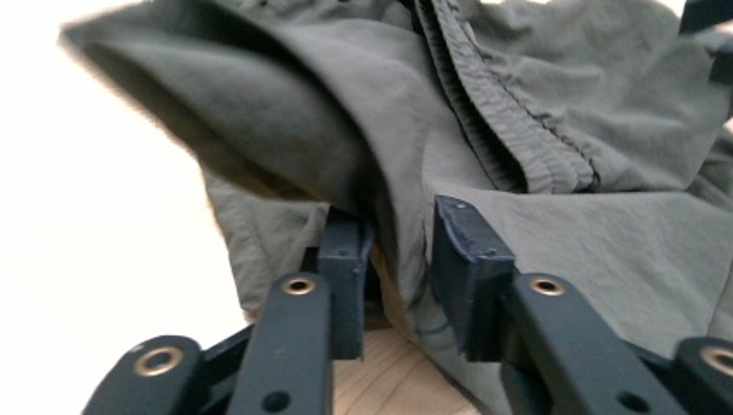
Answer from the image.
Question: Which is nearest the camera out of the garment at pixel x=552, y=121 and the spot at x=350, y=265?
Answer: the spot at x=350, y=265

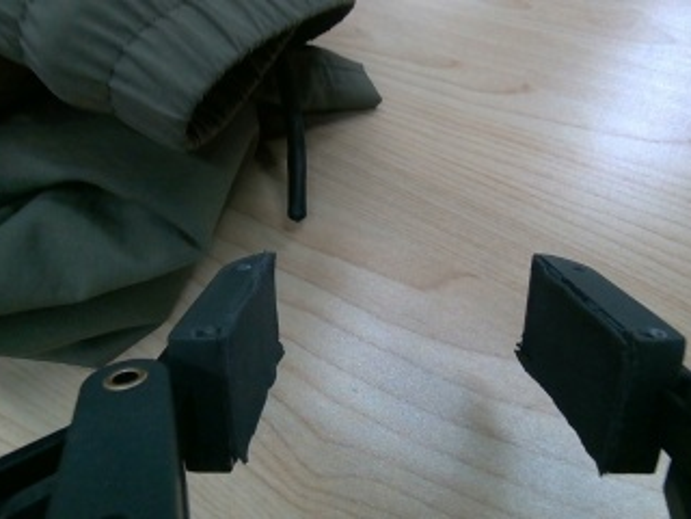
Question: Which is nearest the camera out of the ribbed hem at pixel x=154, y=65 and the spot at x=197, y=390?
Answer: the spot at x=197, y=390

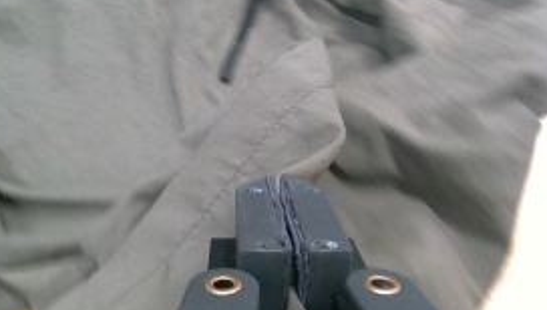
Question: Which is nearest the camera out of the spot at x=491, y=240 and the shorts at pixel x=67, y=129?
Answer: the spot at x=491, y=240

